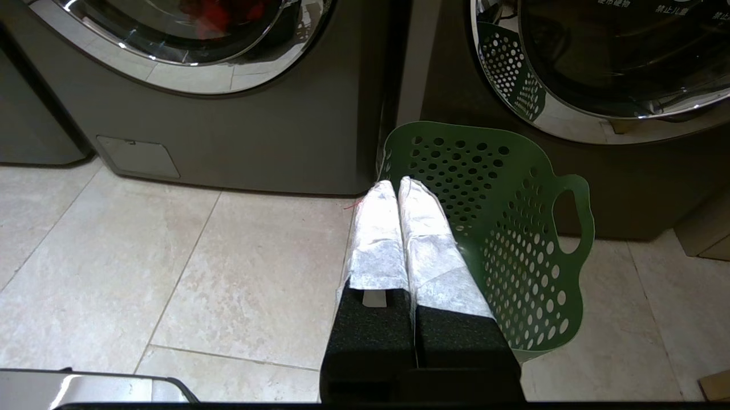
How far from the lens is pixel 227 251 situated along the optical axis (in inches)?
33.11

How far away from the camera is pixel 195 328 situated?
728 millimetres

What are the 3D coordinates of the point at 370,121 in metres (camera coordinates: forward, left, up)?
(0.756, -0.007, 0.173)

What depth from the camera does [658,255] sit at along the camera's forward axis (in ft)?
2.91

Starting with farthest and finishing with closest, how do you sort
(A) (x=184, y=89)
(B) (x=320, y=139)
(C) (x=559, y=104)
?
(B) (x=320, y=139), (A) (x=184, y=89), (C) (x=559, y=104)

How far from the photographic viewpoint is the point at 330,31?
595mm

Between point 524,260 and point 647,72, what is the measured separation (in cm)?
34.5

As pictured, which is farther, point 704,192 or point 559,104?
point 704,192

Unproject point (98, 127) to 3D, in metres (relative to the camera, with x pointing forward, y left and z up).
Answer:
(0.806, 0.592, 0.172)

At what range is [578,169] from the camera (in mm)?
711

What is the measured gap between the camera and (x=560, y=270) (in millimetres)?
519

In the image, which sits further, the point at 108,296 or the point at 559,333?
the point at 108,296

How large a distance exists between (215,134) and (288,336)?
448mm

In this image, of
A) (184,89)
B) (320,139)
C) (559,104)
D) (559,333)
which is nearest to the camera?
(559,333)

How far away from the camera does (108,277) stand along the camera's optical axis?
0.79 meters

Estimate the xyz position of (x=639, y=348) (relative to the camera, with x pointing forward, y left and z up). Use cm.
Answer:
(74.3, -55.5, -29.2)

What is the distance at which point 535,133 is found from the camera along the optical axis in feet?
2.15

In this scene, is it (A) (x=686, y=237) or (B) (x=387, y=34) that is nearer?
(B) (x=387, y=34)

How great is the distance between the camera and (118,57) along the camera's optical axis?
645 mm

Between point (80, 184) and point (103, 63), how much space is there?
430mm

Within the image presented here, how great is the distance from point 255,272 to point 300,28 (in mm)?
505

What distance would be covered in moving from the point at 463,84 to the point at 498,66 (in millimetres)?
66

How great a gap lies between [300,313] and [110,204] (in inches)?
22.20
